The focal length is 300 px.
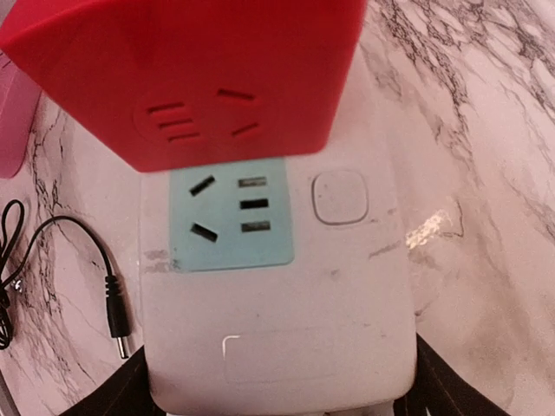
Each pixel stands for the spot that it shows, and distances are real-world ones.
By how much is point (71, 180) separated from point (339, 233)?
0.134 meters

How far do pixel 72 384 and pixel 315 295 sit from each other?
5.21 inches

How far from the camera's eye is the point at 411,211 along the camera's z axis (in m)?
0.107

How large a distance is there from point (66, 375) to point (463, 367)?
0.181 metres

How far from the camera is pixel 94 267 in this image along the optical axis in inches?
4.68

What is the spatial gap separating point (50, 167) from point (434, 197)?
191 mm

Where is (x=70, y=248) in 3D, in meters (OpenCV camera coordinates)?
(-0.097, 0.021, 0.123)

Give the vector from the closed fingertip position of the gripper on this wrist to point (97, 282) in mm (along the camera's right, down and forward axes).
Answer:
(-79, -17, 24)

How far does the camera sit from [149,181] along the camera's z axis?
0.083 meters

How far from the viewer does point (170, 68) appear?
4.4 cm

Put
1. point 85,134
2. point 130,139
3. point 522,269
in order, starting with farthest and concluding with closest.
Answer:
1. point 85,134
2. point 522,269
3. point 130,139

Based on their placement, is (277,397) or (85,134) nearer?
(277,397)

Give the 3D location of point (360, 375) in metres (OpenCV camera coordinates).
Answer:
(0.024, 0.045, 0.068)

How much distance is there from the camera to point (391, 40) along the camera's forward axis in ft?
0.413

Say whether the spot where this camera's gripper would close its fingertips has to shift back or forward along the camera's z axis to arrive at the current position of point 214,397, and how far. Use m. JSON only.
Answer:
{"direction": "back", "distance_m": 0.025}

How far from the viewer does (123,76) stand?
0.141ft

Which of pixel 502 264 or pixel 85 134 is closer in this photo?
pixel 502 264

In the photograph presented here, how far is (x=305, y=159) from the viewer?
0.082m

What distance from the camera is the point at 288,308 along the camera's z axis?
7.2cm

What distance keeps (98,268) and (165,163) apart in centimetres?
7.6

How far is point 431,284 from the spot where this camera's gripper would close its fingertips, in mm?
64

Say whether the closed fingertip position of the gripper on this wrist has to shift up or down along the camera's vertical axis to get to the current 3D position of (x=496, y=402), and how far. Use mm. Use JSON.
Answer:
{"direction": "down", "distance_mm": 33}

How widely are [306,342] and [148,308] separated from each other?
0.043 metres

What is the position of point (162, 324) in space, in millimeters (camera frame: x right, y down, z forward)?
(-29, 32, 74)

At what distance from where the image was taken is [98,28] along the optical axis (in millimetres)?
32

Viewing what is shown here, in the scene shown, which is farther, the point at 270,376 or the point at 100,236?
the point at 100,236

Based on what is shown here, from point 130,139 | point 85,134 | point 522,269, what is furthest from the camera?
point 85,134
